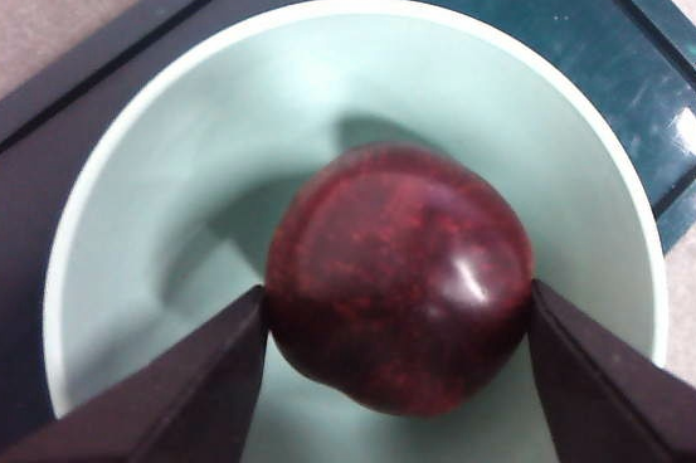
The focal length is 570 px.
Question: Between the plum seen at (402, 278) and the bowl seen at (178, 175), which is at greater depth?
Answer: the bowl

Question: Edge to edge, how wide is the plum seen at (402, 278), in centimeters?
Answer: about 5.4 cm

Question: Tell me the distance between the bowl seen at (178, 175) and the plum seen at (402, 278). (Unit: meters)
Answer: about 0.064 m

